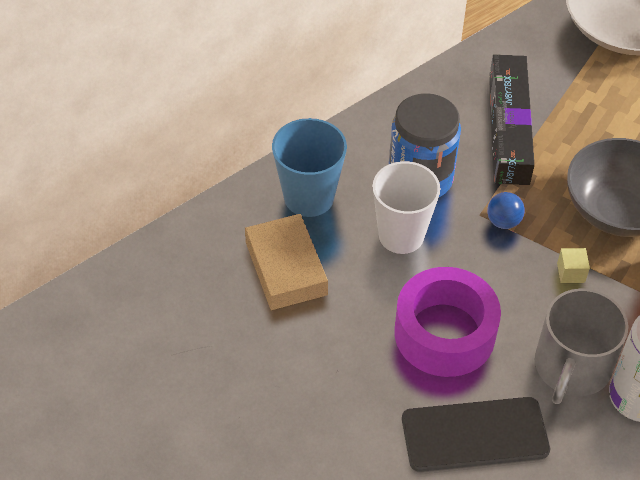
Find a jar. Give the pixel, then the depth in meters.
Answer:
[427,135], 1.393 meters

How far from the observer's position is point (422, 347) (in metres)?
1.303

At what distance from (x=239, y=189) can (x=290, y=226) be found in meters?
0.104

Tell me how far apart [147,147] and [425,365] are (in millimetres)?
758

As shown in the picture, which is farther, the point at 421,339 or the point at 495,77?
the point at 495,77

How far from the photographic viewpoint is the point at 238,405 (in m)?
1.309

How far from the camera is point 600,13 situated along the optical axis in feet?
5.482

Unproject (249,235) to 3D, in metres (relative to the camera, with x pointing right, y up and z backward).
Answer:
(-0.080, 0.005, -1.408)

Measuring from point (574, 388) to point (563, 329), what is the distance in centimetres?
8.0

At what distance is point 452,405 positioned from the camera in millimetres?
1302

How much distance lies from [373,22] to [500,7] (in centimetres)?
79.8

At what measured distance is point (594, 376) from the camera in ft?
4.231

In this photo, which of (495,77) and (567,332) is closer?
(567,332)

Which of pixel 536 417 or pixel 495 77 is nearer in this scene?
pixel 536 417

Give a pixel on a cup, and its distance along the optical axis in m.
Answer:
(309, 155), 1.468 m

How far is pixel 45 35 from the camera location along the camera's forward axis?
1628 millimetres

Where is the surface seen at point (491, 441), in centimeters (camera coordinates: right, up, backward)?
(17.6, -20.7, -127.7)

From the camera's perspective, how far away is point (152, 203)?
2.024m

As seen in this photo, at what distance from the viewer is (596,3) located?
1679 mm
